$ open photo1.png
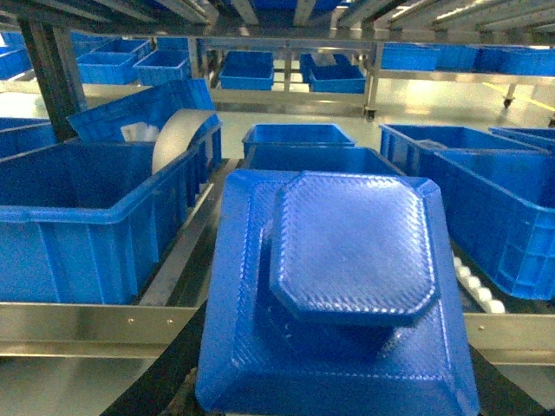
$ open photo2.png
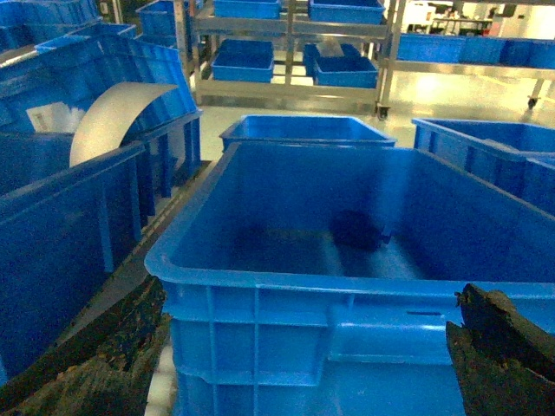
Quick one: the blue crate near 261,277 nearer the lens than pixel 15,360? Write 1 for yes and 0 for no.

1

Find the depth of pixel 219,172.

403 mm

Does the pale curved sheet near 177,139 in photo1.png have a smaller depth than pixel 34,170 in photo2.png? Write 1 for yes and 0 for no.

0

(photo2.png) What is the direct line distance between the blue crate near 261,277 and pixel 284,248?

385 mm

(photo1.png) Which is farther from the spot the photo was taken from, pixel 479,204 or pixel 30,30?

Pixel 30,30

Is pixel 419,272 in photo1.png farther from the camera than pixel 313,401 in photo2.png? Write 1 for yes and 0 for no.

0

